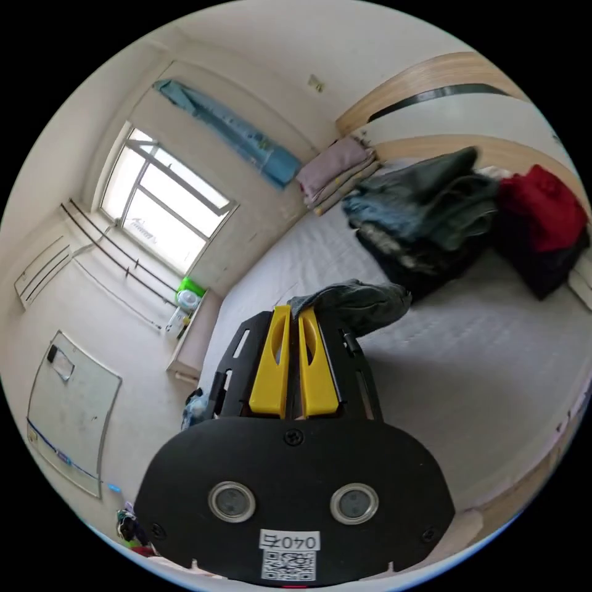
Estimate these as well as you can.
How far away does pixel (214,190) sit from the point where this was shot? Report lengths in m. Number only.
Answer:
1.518
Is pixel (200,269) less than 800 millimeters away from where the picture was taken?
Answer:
No
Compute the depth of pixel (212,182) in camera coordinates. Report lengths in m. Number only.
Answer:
1.418
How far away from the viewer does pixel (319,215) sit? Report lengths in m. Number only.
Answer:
1.290
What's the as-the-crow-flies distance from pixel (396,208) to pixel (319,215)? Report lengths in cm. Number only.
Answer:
115.3
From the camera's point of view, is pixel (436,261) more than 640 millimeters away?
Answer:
No
